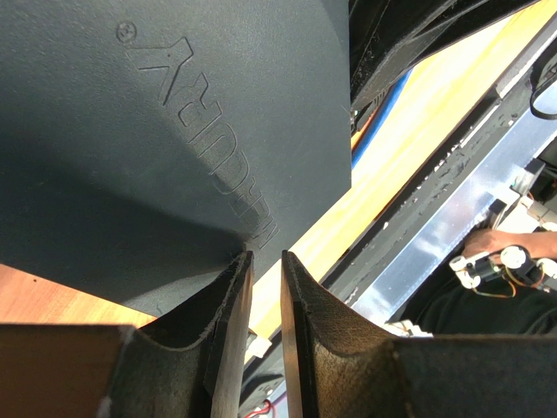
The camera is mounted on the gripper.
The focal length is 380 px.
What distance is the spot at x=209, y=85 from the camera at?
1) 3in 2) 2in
1) 3in
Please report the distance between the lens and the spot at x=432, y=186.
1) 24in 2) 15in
2) 15in
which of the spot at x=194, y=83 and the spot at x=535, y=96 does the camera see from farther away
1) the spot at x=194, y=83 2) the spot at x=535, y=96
2) the spot at x=535, y=96
